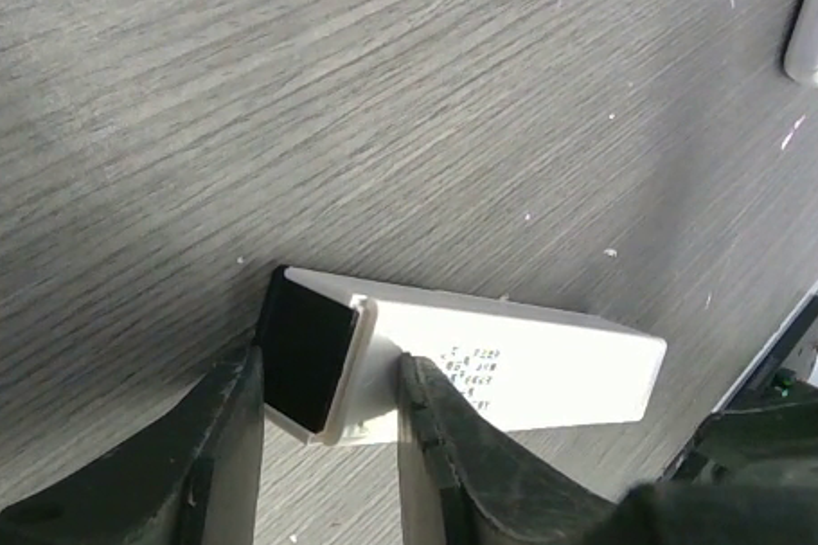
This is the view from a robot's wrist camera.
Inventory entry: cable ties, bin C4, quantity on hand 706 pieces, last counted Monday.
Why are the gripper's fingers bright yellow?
The gripper's fingers are not bright yellow; they are dark grey or black.
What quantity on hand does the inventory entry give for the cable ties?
706 pieces
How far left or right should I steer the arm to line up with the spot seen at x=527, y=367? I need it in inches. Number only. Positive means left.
-1.9
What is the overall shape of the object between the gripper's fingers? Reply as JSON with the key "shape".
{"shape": "long rectangular block"}
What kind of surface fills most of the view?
A grey wood-grain surface
